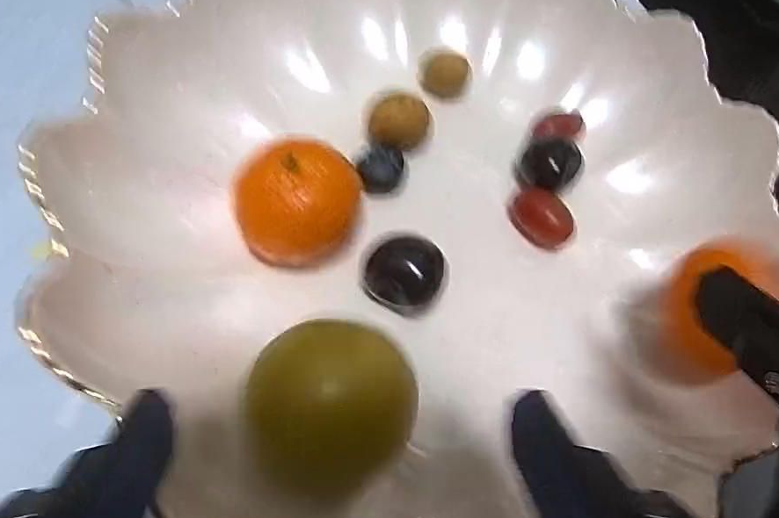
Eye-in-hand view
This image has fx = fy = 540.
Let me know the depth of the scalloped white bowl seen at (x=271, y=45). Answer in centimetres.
Around 23.3 centimetres.

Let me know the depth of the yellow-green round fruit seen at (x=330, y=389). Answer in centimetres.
Around 12.7 centimetres.

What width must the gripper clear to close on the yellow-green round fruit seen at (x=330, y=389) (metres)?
I'd put it at 0.046 metres.

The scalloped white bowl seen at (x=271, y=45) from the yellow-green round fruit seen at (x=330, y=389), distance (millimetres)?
169 millimetres

